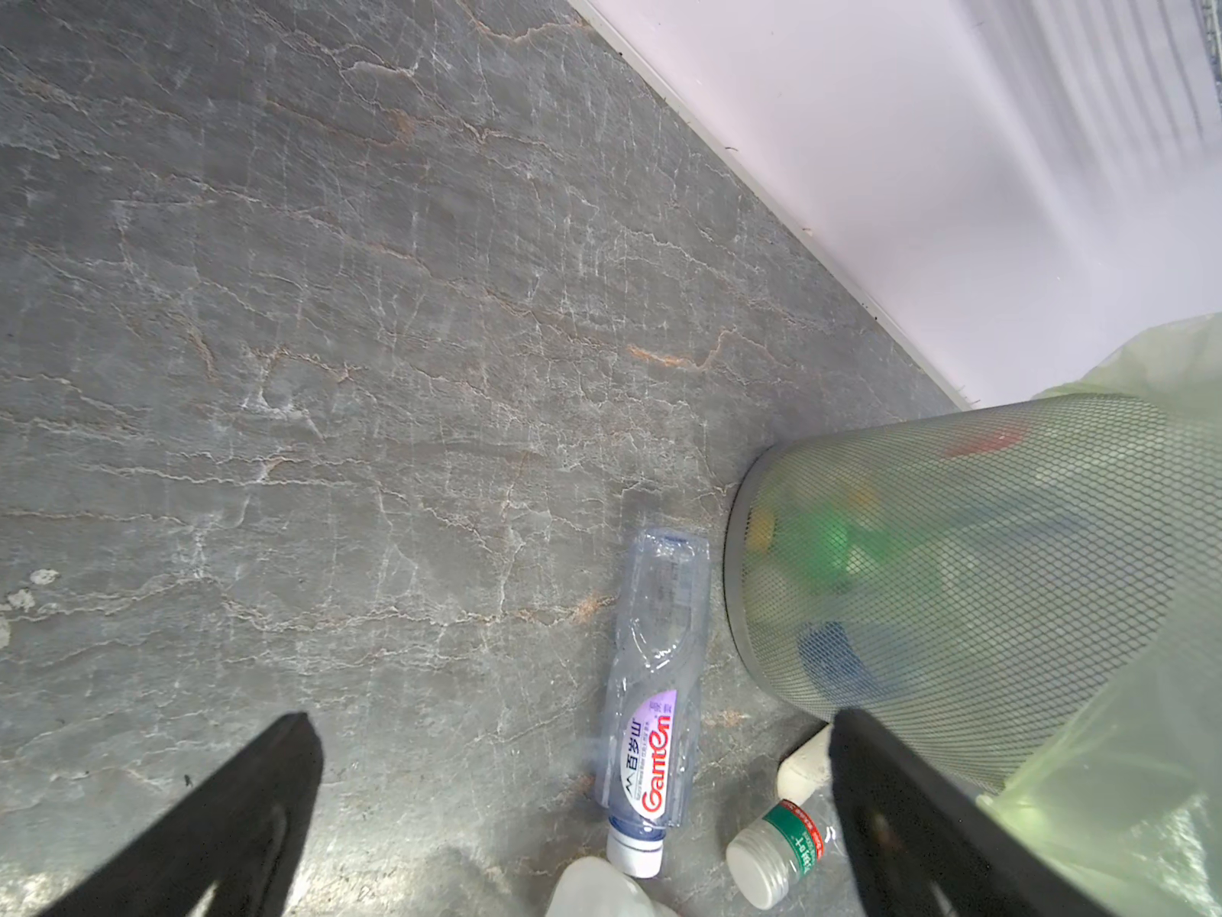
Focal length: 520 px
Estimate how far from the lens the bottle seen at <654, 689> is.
296 millimetres.

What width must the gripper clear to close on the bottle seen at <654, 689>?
54 millimetres.

